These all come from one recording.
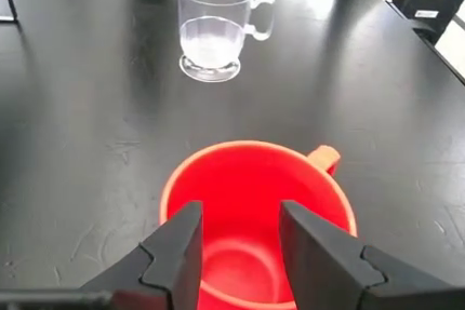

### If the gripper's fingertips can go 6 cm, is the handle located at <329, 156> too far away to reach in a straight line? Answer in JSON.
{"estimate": true}

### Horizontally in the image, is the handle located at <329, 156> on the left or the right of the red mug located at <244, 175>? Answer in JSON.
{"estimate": "right"}

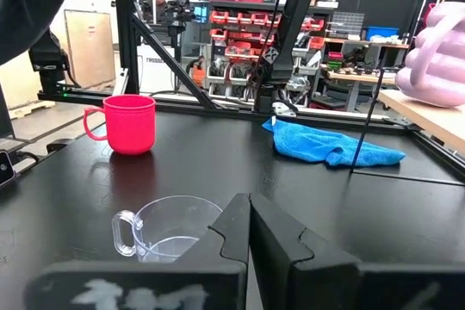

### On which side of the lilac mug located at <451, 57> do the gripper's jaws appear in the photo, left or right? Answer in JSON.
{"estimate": "left"}

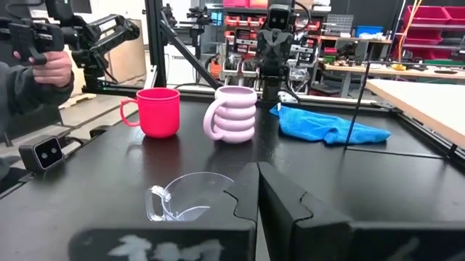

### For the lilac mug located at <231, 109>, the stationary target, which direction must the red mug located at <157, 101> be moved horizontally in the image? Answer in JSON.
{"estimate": "right"}

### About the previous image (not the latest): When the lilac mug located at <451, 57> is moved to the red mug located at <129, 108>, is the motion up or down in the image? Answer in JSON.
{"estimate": "down"}

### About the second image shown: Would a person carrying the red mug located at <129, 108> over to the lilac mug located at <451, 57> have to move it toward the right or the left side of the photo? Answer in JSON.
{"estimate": "right"}

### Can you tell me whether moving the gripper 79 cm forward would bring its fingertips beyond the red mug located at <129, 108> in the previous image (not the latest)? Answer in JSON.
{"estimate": true}

